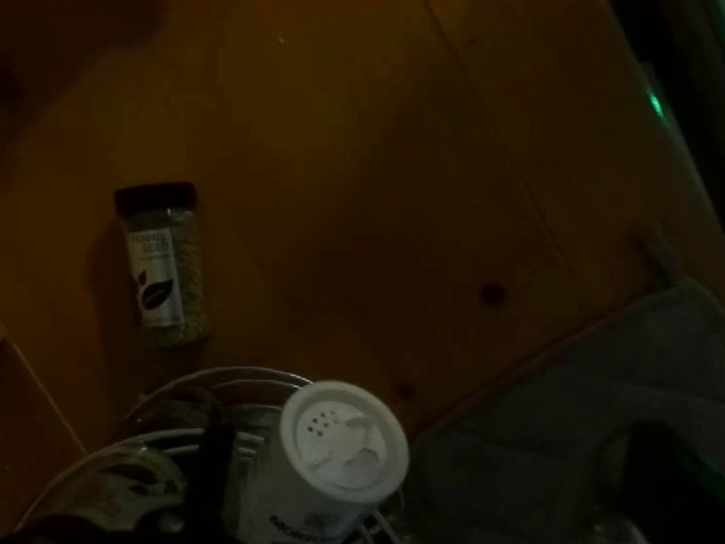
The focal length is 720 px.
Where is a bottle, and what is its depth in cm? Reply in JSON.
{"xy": [344, 443], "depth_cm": 21.2}
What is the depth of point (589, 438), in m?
0.423
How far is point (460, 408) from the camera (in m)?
0.428
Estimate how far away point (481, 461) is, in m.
0.430
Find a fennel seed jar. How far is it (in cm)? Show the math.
Position in the image: (168, 266)
Edges: (154, 183), (168, 346)
Size in the image = sqrt((168 - 154)^2 + (346 - 183)^2) = 164 px
Physical size ≈ 8.7 cm
Distance = focal length * physical size / size in the image = 720 * 8.7 / 164 = 38.2 cm
